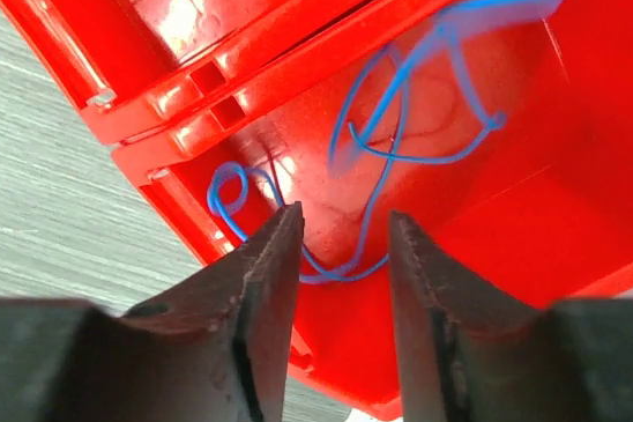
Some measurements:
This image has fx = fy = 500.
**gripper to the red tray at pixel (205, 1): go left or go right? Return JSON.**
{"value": "left"}

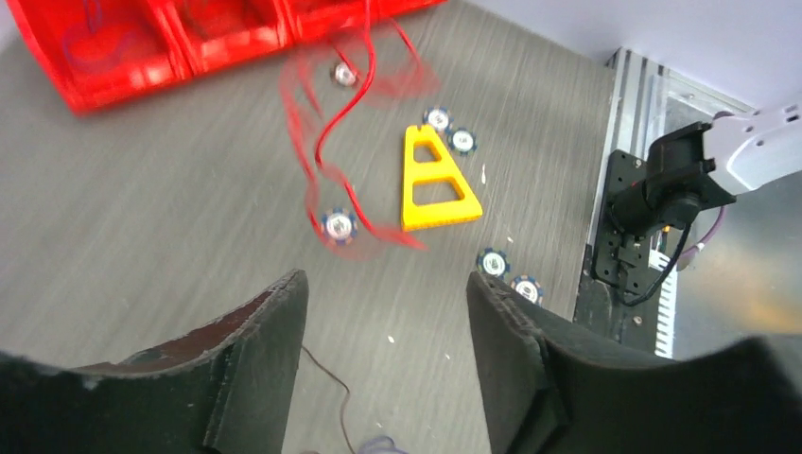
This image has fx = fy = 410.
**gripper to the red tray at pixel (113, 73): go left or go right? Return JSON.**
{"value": "left"}

